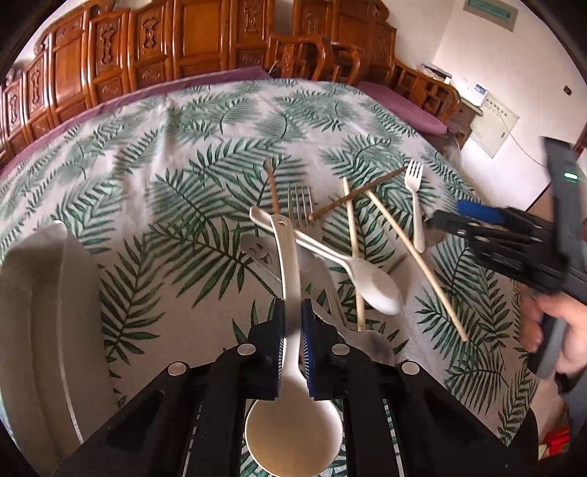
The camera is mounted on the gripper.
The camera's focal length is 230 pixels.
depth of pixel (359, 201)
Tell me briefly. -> From where the picture was taken, pixel (359, 201) is about 231 mm away.
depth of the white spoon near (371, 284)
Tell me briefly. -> From where the picture was taken, the white spoon near (371, 284) is about 160 mm away.
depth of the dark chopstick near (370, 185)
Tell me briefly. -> From where the picture was taken, the dark chopstick near (370, 185) is about 244 mm away.
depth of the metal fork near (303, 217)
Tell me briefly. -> From where the picture was taken, the metal fork near (303, 217) is about 206 mm away.
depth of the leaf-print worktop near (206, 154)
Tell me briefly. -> From where the picture was taken, the leaf-print worktop near (206, 154) is about 238 mm away.
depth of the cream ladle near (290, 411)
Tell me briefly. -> From where the picture was taken, the cream ladle near (290, 411) is about 102 mm away.
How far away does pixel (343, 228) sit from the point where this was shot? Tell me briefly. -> Looking through the camera, pixel (343, 228) is about 208 mm away.
